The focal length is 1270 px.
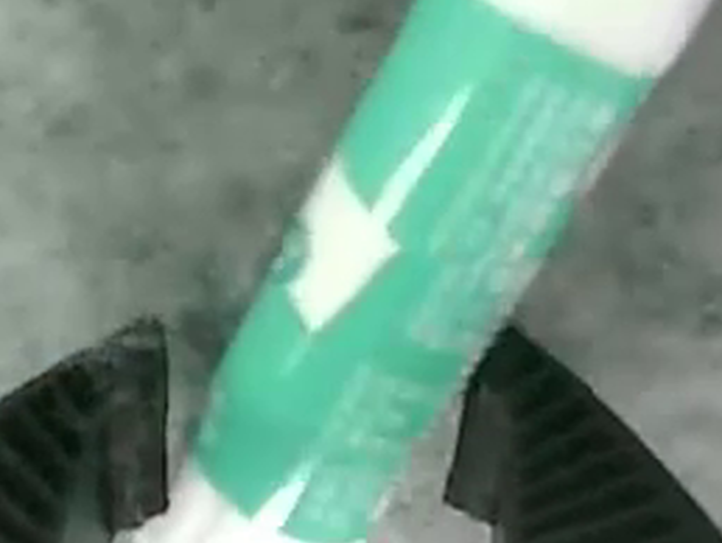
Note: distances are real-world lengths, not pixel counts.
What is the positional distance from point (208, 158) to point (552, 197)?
3.3 cm

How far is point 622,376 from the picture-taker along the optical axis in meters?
0.12

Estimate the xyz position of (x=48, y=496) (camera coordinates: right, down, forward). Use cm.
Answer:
(-2.5, 1.8, 10.2)

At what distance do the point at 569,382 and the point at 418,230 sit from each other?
0.03 meters

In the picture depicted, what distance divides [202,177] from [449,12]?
0.03 m

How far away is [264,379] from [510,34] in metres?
0.03

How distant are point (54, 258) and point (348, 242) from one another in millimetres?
34

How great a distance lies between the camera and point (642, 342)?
0.404 ft

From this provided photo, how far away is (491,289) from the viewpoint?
0.10 m

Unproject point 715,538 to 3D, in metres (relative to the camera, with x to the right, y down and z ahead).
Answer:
(0.026, 0.020, 0.102)

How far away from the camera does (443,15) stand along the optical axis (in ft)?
0.31

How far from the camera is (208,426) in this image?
0.351 feet

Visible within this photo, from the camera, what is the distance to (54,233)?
0.12 meters

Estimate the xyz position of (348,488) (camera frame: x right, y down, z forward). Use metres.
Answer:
(-0.001, 0.017, 0.105)

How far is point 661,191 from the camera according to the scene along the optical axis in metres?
0.12

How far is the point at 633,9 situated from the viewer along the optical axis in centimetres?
9.1

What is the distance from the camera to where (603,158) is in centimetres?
9.9
